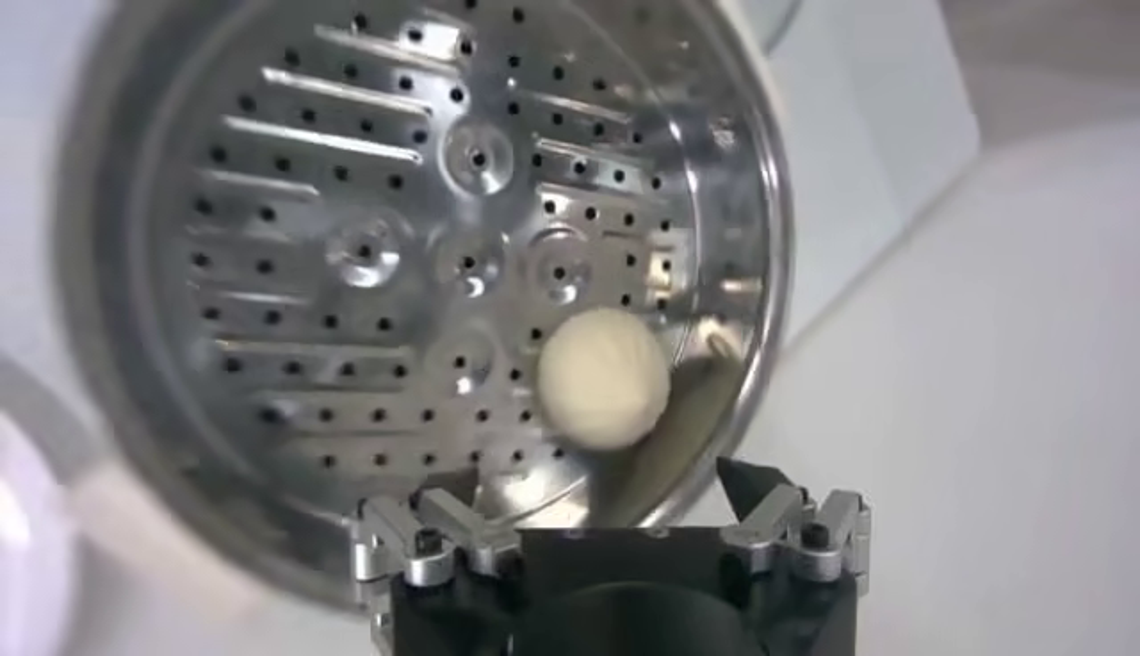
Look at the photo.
Side to side, the width of the baozi @ x=606, y=378 is about 6.9 centimeters.
